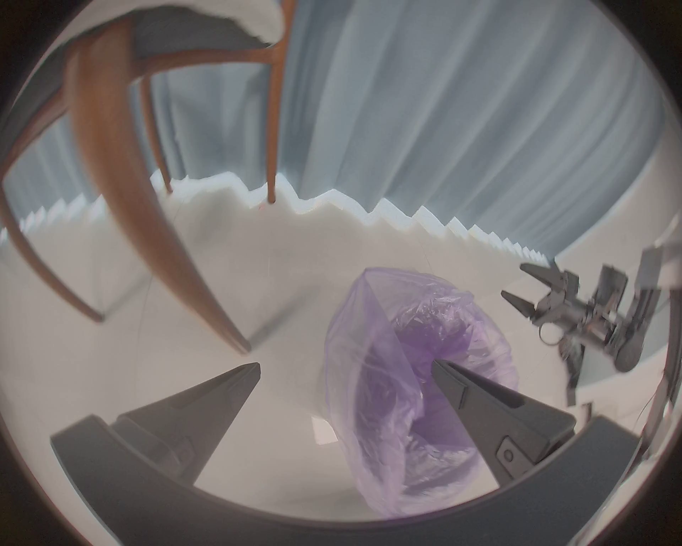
How far away from the viewer does the point at (305,316) sit?
15.2in.
how far away is the point at (205,139) from the camera in this shot
13.0in.
What's nearer the camera in this picture, the point at (282,310) or the point at (436,150)?
The point at (282,310).
Estimate the camera's range to the point at (295,325).
14.6in.
Tell me the distance from the camera to the point at (199,265).
14.1in.
In this image, is the point at (329,143) over 6in away from the camera?
Yes.
How far apart are the point at (436,150) and the point at (305,316) in real space, point to point?
22.8in.
Between the point at (295,325) and the point at (205,139), how far is it?
20.2in.
